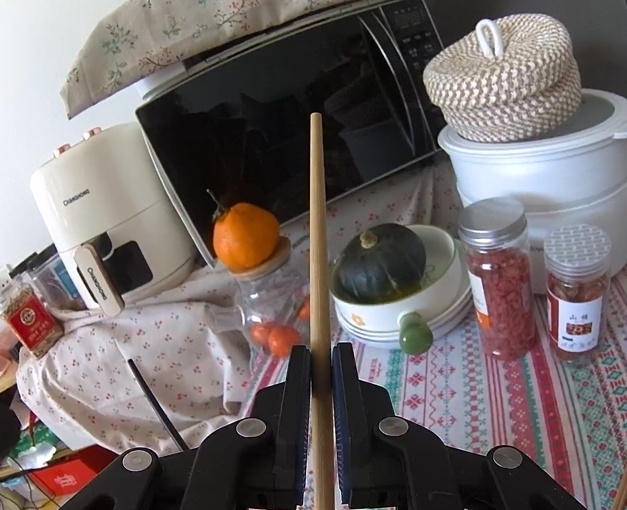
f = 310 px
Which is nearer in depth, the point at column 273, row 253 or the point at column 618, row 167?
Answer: The point at column 618, row 167
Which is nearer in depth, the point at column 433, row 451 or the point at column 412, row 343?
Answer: The point at column 433, row 451
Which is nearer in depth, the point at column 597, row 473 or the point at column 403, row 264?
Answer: The point at column 597, row 473
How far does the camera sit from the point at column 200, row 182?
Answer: 47.5 centimetres
